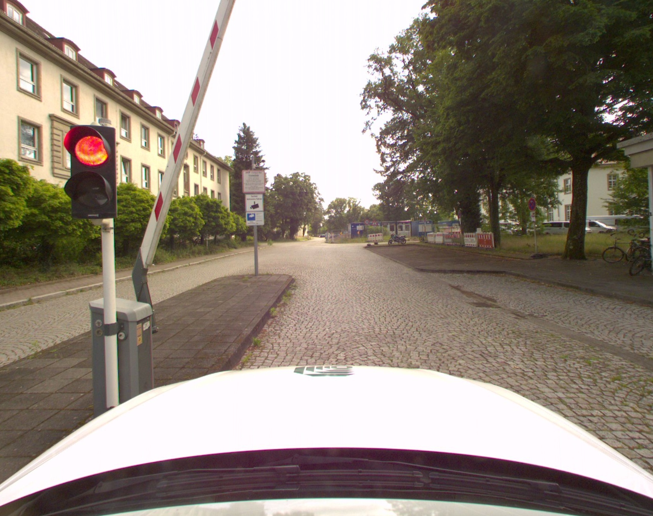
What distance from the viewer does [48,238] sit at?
43.4 ft

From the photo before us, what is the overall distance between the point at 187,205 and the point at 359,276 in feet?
56.7

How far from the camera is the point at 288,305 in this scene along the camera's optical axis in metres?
7.82

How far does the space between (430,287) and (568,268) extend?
5487 millimetres

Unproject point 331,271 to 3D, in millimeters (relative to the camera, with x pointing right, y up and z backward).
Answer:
(162, -526, -14739)

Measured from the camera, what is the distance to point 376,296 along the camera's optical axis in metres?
9.13

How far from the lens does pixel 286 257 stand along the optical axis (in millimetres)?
23296

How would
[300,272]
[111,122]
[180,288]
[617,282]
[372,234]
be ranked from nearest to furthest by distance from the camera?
[111,122] → [617,282] → [180,288] → [300,272] → [372,234]

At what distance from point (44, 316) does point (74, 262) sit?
37.6 ft

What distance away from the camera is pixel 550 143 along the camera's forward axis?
13346 millimetres

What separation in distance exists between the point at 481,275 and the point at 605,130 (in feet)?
25.0

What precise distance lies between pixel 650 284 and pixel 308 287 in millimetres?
8443

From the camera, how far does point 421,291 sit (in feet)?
33.3

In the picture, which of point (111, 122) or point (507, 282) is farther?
point (507, 282)

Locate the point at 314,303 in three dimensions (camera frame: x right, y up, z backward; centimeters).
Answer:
(-30, -99, -824)

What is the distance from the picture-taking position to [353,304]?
8.07 m

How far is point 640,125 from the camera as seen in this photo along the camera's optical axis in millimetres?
13246

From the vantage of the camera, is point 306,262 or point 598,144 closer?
point 598,144

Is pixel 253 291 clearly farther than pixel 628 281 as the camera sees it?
No

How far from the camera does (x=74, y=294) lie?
11807mm

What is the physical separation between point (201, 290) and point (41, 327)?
10.8 feet

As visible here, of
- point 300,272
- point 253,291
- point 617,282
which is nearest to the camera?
point 253,291

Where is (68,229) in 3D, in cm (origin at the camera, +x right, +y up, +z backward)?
(-978, 107, -1328)
